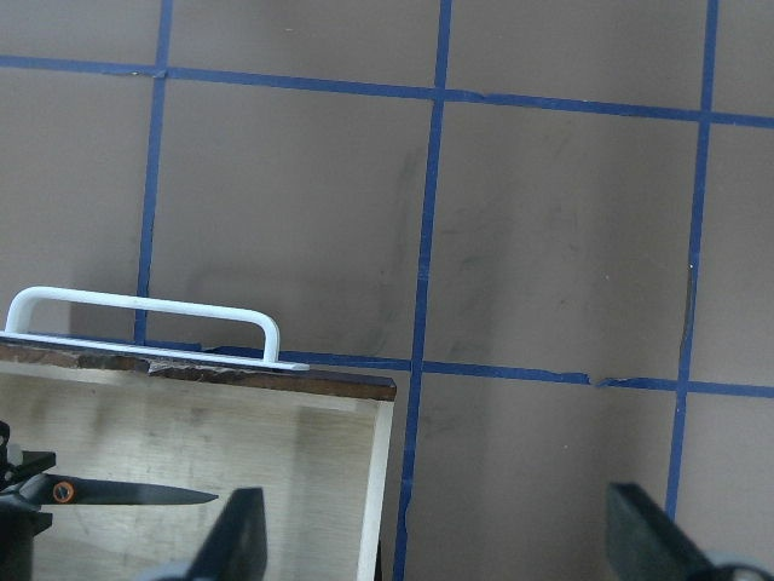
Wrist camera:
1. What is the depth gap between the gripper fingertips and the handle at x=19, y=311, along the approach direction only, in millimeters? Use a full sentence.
Along the gripper's pointing direction, the handle at x=19, y=311 lies ahead of the fingertips by 189 mm.
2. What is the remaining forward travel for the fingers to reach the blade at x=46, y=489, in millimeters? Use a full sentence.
The approach-axis offset between the TCP and the blade at x=46, y=489 is 131 mm.
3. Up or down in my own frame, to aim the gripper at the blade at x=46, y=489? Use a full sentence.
In the end effector's frame, the vertical direction toward the blade at x=46, y=489 is down.
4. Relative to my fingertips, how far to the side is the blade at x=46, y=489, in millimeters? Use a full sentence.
With respect to the gripper tips, the lateral displacement of the blade at x=46, y=489 is 194 mm to the left.
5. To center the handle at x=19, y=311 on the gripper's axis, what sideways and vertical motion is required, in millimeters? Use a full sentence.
The in-plane displacement from the gripper axis to the handle at x=19, y=311 amounts to 241 mm to the left and 28 mm up.
